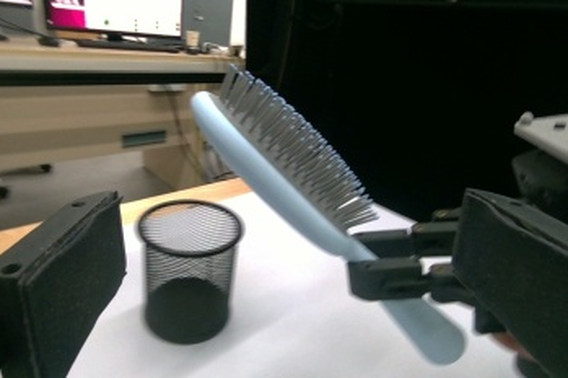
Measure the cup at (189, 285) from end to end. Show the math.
Real size ~ 12.6 cm
Opposite edges: (189, 199), (189, 342)
Size in the image = 342 - 199 = 143 px
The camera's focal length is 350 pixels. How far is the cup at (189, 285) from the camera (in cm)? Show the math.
Distance = focal length * real size / size in the image = 350 * 12.6 / 143 = 30.8 cm
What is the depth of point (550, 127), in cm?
18.7
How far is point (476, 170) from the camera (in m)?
1.142
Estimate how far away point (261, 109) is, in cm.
17.5
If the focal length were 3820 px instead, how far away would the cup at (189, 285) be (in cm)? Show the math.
Distance = focal length * real size / size in the image = 3820 * 12.6 / 143 = 336.6 cm
